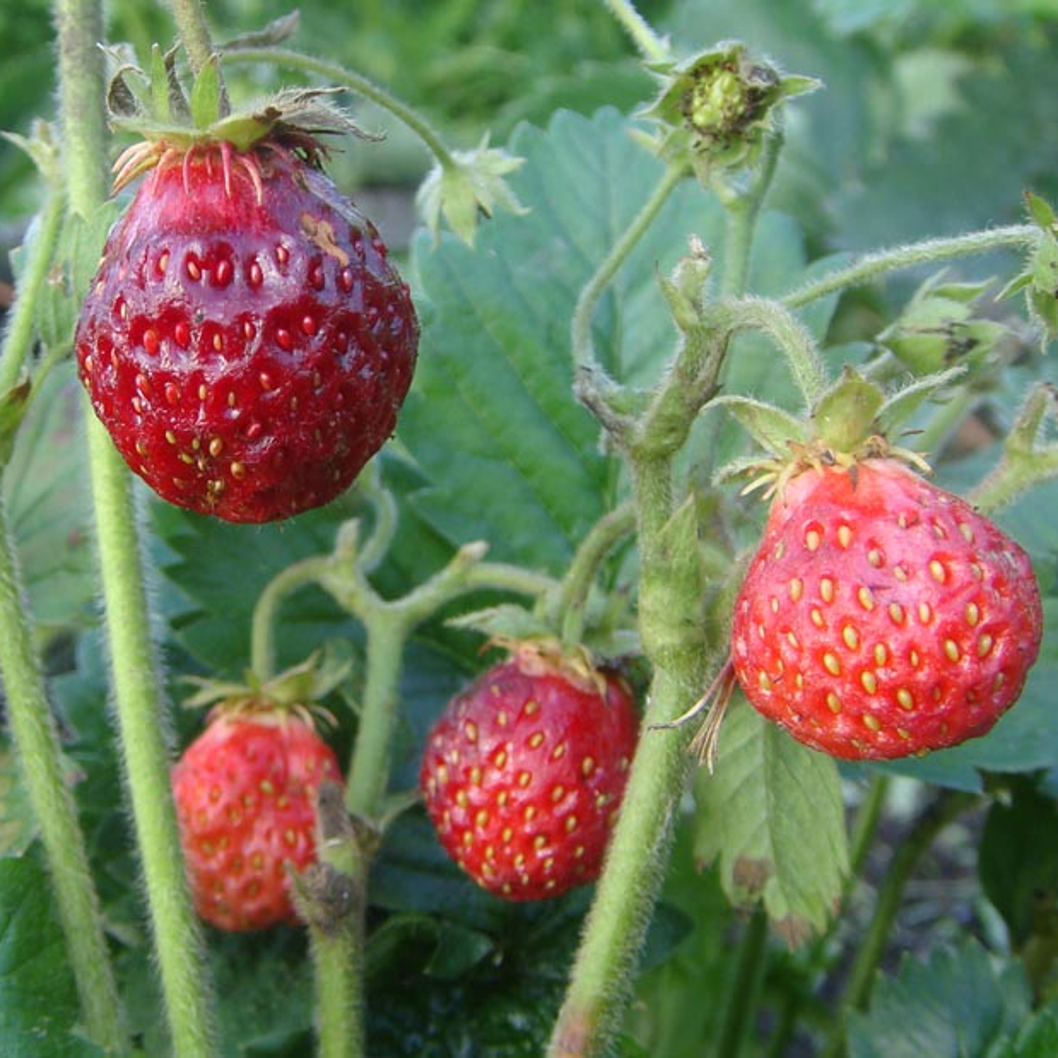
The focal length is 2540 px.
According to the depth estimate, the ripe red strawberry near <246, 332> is 0.14 m from the camera.
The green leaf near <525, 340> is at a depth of 0.21 m.
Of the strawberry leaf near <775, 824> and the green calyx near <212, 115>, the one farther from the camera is the strawberry leaf.
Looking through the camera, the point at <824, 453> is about 0.15 m away.
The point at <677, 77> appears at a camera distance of 0.16 m.
